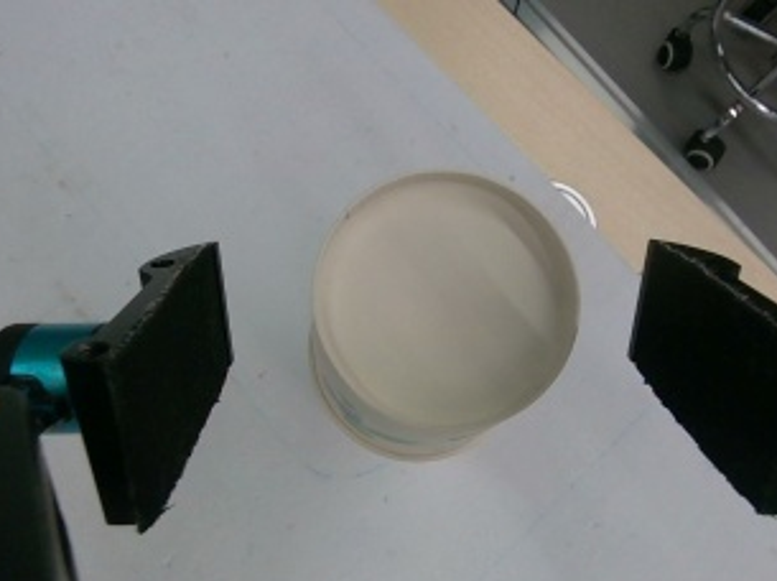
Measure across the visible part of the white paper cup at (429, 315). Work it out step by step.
Real span ≈ 5.2 cm
Edge pixels: (314, 315), (577, 315)
Span in pixels = 577 − 314 = 263 px
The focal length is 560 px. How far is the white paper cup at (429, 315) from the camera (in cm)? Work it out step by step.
Depth = focal length × real span / span in pixels = 560 × 5.2 / 263 = 11.1 cm
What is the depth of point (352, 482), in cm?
27.4
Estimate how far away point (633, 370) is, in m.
0.289
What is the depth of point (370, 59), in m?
0.326
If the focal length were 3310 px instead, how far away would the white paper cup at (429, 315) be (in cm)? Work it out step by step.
Depth = focal length × real span / span in pixels = 3310 × 5.2 / 263 = 65.4 cm
